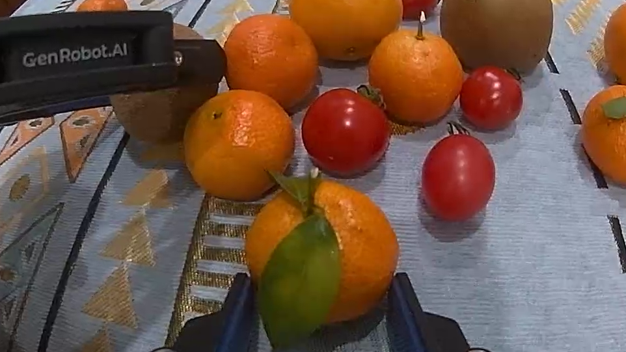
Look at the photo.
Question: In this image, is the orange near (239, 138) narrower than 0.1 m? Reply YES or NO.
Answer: YES.

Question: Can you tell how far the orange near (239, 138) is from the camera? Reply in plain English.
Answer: About 0.138 m from the camera.

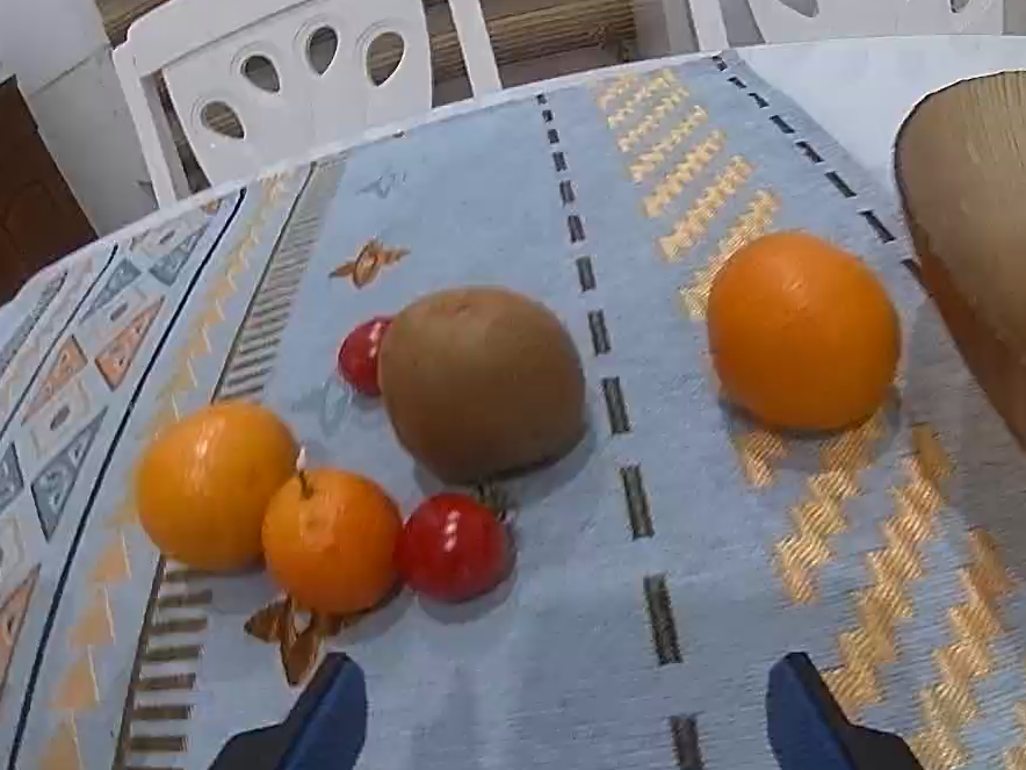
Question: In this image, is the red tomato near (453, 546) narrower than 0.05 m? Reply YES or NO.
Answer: YES.

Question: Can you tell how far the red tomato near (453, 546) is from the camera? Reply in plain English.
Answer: About 0.181 m from the camera.

